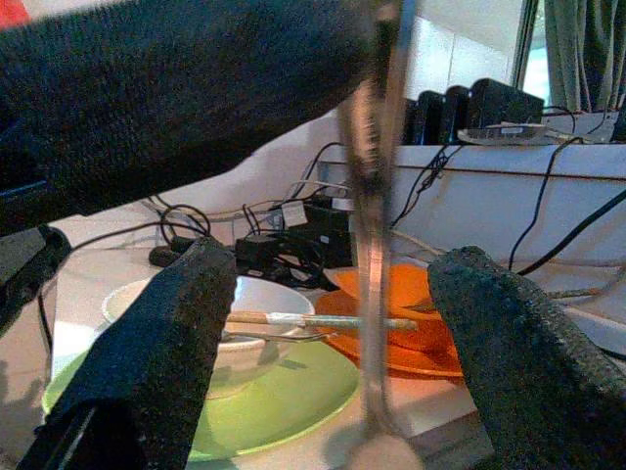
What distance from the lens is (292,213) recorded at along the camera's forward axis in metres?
0.736

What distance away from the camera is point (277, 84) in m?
0.060

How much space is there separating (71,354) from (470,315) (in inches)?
16.28

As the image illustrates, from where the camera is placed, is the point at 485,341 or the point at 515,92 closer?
the point at 485,341

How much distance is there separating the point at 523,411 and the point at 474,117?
639 mm

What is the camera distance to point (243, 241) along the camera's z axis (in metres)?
0.570

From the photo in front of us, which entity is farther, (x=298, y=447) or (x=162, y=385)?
(x=298, y=447)

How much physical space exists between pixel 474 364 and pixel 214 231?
2.506 feet

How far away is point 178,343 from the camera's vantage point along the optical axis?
2.58 inches

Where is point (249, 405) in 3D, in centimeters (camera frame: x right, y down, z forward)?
(-4.7, 13.0, 29.0)

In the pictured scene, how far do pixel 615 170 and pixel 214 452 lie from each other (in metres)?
0.470

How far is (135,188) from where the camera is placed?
2.42 inches

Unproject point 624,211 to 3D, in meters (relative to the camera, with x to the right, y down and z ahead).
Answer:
(0.336, -0.020, 0.425)

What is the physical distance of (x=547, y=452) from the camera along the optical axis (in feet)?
0.204

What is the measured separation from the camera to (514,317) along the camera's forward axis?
7.0cm

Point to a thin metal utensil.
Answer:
(377,197)

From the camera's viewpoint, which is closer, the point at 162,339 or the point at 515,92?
the point at 162,339

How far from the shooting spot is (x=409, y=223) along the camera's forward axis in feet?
2.270
